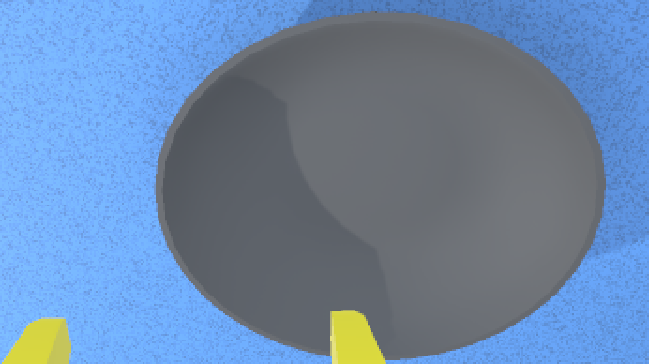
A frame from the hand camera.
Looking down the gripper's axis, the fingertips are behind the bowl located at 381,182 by 21.1 centimetres.
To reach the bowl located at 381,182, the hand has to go right.
